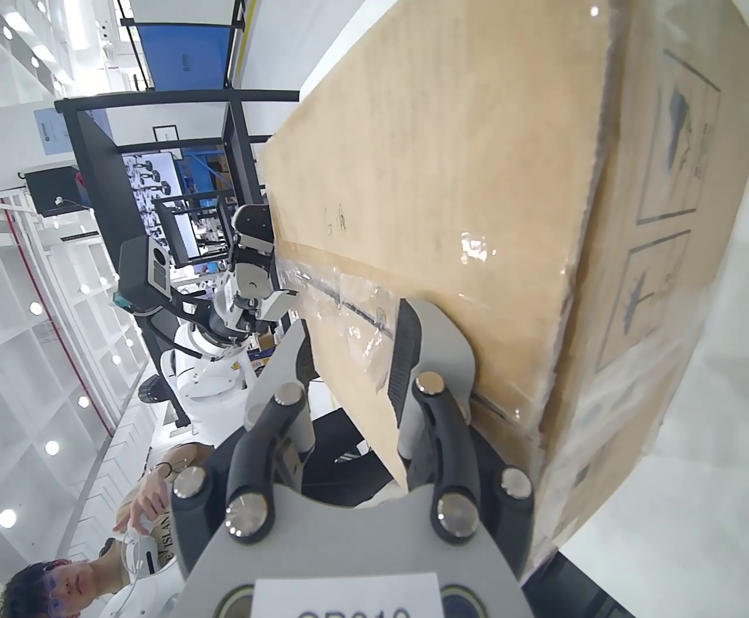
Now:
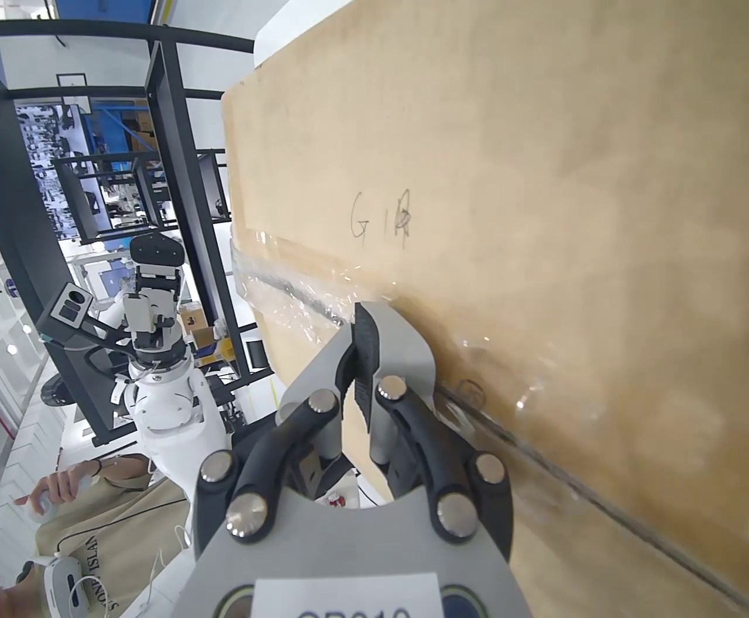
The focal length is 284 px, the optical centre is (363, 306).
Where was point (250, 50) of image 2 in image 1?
[297, 99]
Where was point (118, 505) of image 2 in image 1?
hidden
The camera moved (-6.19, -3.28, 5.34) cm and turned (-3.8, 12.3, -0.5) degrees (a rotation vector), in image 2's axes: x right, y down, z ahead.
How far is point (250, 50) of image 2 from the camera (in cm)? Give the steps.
In image 1: (297, 99)
Lens distortion: too large to triangulate
Depth by eye ≈ 57.1 cm
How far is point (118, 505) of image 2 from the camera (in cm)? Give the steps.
In image 1: hidden, so can't triangulate
Depth by eye ≈ 72.4 cm
